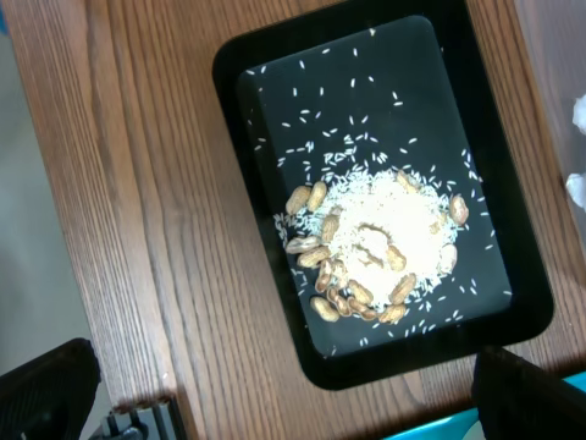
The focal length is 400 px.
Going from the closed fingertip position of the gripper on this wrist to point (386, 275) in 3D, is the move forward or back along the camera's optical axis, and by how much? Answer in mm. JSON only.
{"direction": "forward", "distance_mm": 219}

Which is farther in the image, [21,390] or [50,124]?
[50,124]

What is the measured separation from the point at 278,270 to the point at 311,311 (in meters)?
0.045

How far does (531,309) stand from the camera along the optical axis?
0.990 feet

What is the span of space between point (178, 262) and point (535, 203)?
0.971ft

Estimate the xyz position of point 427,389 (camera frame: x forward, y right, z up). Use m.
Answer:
(0.328, 0.111, -0.140)

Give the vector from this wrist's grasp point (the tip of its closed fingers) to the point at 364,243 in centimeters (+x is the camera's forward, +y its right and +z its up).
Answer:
(21.7, 5.8, 1.5)

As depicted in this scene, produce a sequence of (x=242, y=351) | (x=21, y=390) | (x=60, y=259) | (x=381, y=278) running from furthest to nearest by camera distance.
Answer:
(x=60, y=259) → (x=242, y=351) → (x=381, y=278) → (x=21, y=390)

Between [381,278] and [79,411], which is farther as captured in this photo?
[381,278]

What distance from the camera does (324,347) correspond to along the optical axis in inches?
13.01

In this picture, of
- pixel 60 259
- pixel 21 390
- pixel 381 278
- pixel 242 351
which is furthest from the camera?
pixel 60 259

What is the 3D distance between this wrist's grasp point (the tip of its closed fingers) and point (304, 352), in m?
0.233

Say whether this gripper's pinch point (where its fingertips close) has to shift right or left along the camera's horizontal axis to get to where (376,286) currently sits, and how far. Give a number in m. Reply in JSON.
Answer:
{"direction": "right", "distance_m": 0.069}

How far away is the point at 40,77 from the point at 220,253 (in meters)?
0.218

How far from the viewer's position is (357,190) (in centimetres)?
31.9

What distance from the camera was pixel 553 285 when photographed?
320 millimetres

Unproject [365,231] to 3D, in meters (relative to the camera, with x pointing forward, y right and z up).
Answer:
(0.311, 0.057, -0.009)

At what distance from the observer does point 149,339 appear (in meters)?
0.339

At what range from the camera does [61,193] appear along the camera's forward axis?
0.340m

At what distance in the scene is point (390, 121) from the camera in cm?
32.0

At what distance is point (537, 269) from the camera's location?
0.287 meters

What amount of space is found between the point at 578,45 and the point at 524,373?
0.268 m

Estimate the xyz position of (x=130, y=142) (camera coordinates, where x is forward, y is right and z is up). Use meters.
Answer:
(0.334, -0.139, 0.066)

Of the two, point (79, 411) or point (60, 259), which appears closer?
point (79, 411)

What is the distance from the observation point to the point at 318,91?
323mm

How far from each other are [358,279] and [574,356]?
0.187 m

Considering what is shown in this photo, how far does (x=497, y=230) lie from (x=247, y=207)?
0.664ft
